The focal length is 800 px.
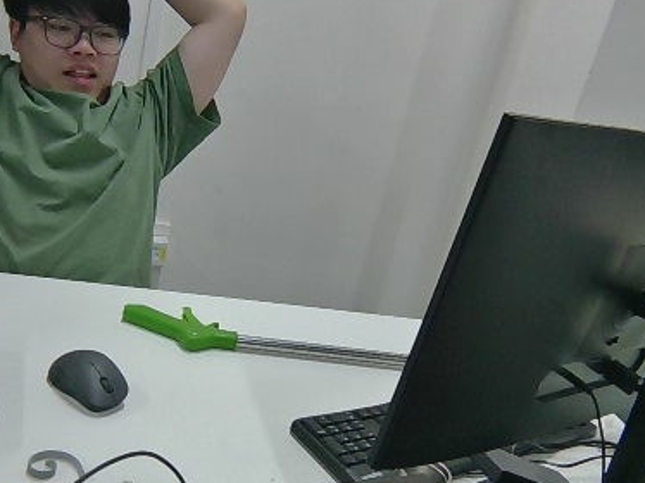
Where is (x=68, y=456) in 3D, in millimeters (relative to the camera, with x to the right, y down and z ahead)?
(-260, 220, 801)

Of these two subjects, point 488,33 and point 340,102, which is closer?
point 488,33

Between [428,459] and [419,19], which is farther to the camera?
[419,19]

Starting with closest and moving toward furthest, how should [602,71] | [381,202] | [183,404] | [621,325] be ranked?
[621,325], [183,404], [602,71], [381,202]

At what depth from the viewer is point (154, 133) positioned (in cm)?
135.4

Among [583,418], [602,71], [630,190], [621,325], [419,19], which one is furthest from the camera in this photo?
[419,19]

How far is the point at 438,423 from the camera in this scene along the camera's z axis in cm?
68.3

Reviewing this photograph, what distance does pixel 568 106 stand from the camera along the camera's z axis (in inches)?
76.70

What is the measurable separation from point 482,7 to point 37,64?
51.06 inches

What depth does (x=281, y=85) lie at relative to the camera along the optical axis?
242.9 centimetres

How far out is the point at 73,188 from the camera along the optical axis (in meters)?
1.253

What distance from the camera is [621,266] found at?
2.391 ft

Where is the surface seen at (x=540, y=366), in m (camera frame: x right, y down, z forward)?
(0.202, 0.116, 0.734)

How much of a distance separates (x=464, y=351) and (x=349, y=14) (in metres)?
1.907

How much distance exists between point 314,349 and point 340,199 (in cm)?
149.0

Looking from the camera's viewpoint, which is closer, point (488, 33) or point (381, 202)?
point (488, 33)

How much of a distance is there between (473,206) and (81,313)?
2.282 ft

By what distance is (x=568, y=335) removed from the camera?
734 mm

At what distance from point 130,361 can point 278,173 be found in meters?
1.563

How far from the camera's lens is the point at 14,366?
93.6cm

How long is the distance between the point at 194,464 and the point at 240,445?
70 millimetres

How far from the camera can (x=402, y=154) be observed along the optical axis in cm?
258.5

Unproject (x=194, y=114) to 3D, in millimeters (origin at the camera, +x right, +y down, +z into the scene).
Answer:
(-218, -214, 1366)
